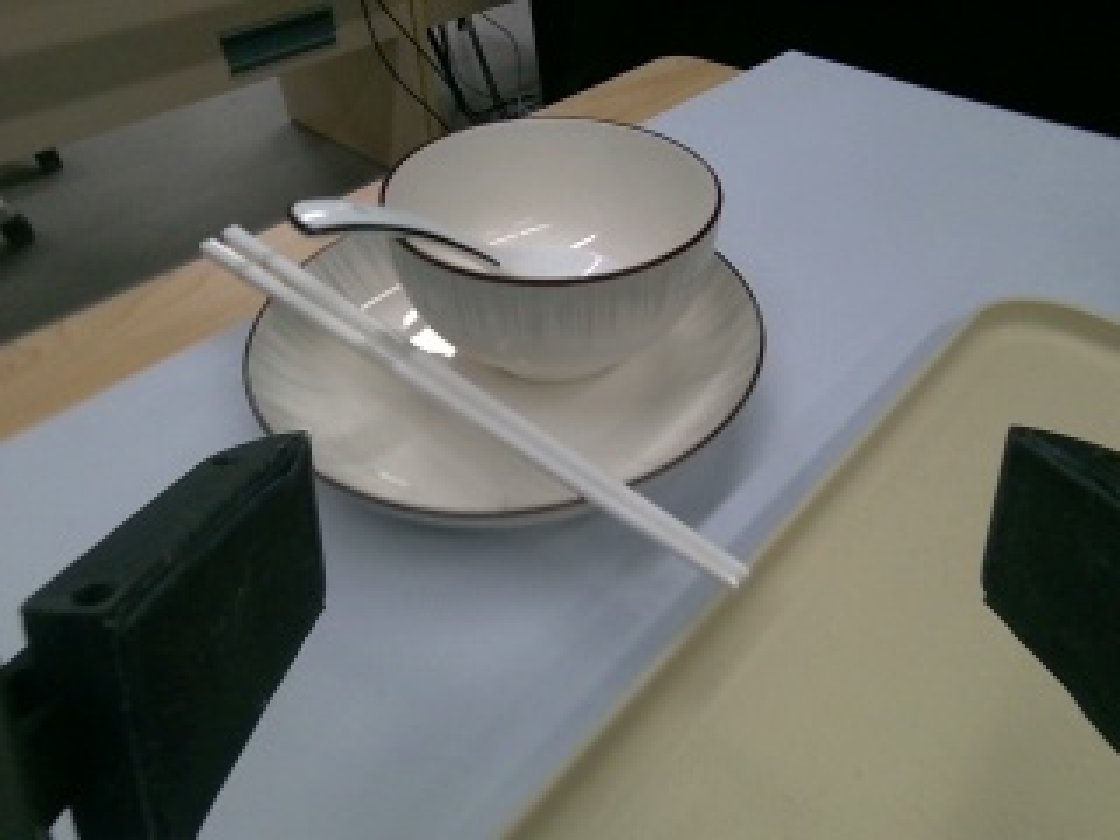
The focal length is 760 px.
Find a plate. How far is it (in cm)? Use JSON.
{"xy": [638, 414], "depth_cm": 26.6}
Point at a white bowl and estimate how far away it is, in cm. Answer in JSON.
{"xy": [593, 190], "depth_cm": 29.3}
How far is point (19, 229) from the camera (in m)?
1.445
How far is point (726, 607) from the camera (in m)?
0.206
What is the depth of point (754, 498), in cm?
24.8
